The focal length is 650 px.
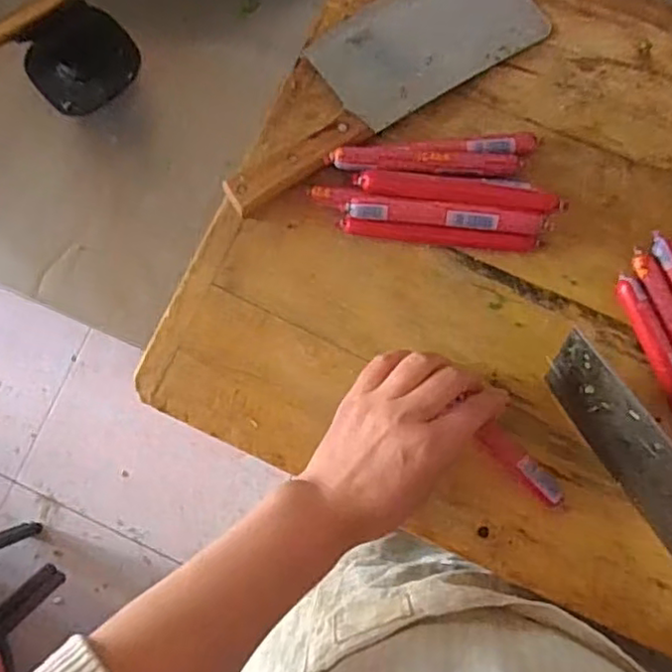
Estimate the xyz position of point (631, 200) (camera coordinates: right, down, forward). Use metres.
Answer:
(0.219, -0.101, 0.475)

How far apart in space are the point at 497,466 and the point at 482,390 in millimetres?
59

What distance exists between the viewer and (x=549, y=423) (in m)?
0.44

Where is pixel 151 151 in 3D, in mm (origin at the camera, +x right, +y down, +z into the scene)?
(-158, -159, 566)

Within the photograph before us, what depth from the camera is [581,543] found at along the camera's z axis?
430mm

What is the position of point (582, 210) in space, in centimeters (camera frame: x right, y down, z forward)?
(18.2, -9.2, 47.5)

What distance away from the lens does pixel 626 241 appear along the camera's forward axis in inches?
18.36

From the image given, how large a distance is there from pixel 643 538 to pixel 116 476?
114.2 centimetres

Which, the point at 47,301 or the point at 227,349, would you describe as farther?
the point at 47,301

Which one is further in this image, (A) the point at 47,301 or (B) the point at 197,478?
(B) the point at 197,478

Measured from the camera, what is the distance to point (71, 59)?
58.7cm

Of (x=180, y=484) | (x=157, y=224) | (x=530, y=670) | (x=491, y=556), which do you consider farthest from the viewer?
(x=180, y=484)

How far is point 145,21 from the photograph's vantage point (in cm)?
59.9

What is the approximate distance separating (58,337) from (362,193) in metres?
1.12

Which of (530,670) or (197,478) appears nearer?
(530,670)

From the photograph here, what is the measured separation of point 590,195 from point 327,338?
22.2 cm

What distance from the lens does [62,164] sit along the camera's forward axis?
576 mm

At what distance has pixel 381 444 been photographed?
15.16 inches

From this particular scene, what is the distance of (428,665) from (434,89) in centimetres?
39.0

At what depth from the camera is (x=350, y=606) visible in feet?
1.43

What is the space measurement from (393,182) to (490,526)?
9.58 inches

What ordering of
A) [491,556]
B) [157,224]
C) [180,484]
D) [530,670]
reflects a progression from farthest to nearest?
[180,484] > [157,224] > [491,556] > [530,670]

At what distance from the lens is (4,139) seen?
23.28 inches
